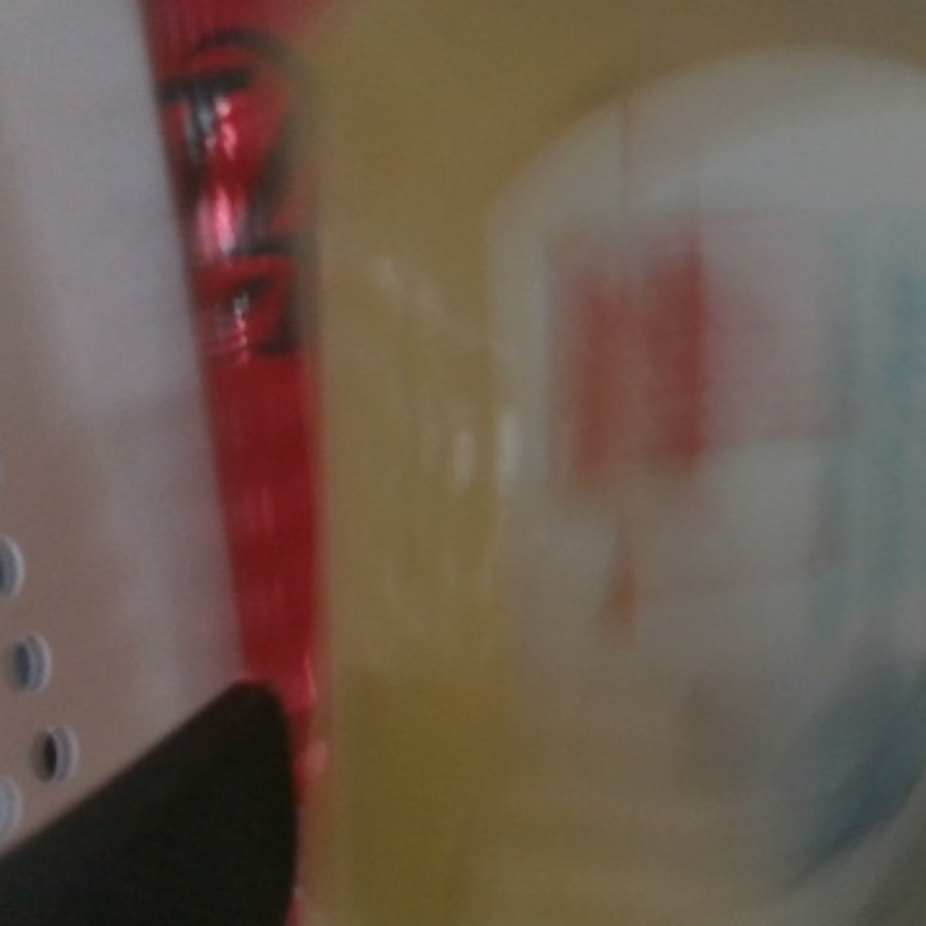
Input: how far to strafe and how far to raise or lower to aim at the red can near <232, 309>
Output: 6.8 centimetres to the left; 2.1 centimetres up
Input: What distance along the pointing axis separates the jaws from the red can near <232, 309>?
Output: 9.7 centimetres
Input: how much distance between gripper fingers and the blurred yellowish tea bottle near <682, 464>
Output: 9.0 centimetres
